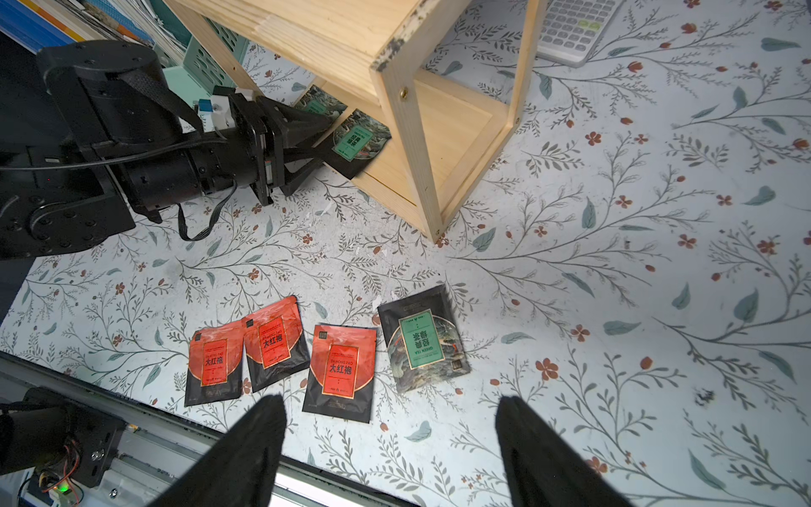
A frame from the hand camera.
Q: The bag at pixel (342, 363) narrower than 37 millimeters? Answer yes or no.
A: No.
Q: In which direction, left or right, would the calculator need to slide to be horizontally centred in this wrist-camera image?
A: left
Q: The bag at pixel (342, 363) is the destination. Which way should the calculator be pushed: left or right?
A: left
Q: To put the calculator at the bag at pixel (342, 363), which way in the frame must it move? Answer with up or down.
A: down
